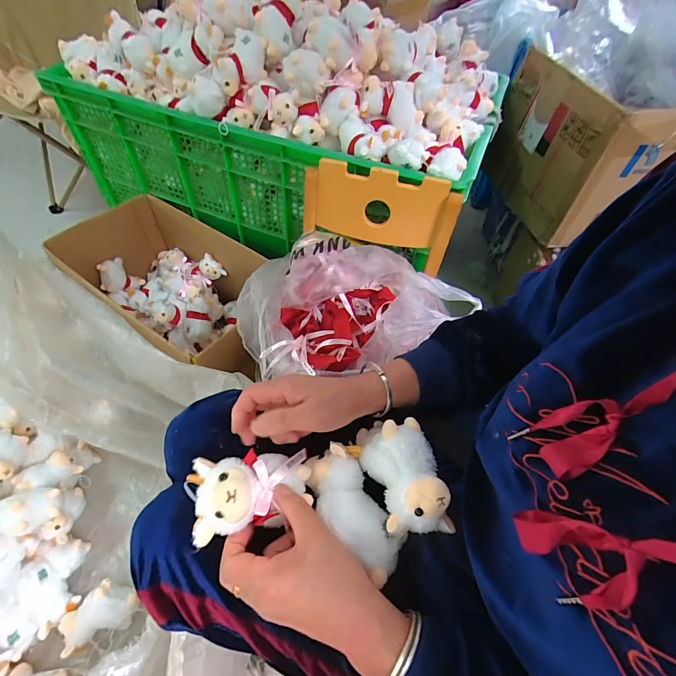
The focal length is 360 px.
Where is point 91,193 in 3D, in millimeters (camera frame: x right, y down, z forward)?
(-913, -535, 1316)

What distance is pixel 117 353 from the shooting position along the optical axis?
2.457 ft

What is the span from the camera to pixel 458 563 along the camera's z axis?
0.316 m

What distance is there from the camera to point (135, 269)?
3.377 feet

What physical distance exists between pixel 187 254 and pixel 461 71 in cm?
83.1

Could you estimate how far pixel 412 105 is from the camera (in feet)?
2.243

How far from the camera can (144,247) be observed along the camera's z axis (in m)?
1.012

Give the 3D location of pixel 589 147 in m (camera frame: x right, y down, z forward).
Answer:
(0.499, -0.378, 0.704)

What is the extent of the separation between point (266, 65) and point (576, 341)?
79.7cm

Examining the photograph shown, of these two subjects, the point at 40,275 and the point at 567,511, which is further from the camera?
the point at 40,275

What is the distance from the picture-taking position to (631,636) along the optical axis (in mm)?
174

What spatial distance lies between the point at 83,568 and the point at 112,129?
0.954m

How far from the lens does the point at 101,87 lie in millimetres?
760

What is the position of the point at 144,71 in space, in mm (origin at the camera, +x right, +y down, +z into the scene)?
(-421, -582, 774)

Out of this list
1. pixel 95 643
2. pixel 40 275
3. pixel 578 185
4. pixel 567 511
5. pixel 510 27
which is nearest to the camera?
pixel 567 511

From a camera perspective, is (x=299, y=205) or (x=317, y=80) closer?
(x=317, y=80)

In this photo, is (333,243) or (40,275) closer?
(333,243)

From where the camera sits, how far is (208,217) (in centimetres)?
92.3

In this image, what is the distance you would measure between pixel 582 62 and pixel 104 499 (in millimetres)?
1489

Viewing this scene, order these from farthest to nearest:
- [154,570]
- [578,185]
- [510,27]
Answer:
[510,27], [578,185], [154,570]

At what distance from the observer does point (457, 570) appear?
1.031ft

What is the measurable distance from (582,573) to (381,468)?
17.6 centimetres

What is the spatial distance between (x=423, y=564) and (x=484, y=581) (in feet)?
0.188
